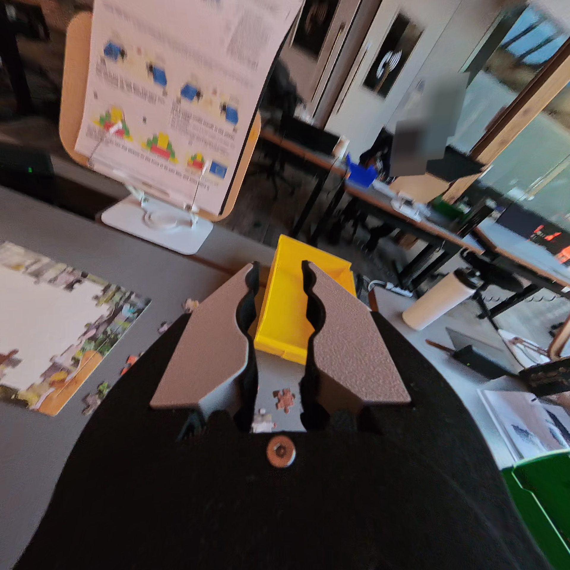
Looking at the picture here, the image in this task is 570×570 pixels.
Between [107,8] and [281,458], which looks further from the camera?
[107,8]

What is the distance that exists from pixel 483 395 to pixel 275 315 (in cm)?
59.3

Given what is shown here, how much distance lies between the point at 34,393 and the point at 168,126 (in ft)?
1.532

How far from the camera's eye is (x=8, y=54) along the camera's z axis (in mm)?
1616

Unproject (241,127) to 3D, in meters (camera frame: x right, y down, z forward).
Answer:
(-0.079, -0.289, 0.439)

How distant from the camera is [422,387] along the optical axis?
6.7 centimetres

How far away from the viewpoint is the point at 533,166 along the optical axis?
3.593 metres

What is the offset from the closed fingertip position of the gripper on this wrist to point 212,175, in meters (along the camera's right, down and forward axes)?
(-0.143, -0.204, 0.320)

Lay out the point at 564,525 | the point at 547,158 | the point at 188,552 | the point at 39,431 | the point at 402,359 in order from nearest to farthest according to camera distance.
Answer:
the point at 188,552 < the point at 402,359 < the point at 39,431 < the point at 564,525 < the point at 547,158

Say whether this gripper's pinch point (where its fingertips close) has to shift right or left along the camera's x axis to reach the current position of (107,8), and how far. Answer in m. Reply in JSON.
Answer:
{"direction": "left", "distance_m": 0.280}

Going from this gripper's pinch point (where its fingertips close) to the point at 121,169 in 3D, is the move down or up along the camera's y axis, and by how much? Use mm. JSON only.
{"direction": "up", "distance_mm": 209}

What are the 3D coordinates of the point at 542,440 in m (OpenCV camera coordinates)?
(0.621, 0.375, 0.576)

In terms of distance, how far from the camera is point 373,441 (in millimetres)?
52

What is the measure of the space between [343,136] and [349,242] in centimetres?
236.1

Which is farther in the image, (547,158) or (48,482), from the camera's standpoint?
(547,158)

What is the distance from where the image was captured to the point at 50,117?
1913 millimetres

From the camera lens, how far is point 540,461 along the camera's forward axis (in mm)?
493

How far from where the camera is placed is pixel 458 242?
177.1 cm

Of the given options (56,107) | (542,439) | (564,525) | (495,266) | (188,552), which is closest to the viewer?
(188,552)

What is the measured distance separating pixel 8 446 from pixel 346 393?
0.426m

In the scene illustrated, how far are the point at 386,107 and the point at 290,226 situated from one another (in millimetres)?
2946

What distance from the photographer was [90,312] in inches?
16.10

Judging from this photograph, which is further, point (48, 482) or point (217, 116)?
point (217, 116)

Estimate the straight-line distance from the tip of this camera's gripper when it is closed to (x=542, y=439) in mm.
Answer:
848

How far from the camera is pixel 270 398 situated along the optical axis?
17.00 inches

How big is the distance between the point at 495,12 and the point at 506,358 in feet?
15.232

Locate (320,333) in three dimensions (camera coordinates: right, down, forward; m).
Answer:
(0.013, 0.017, 0.085)
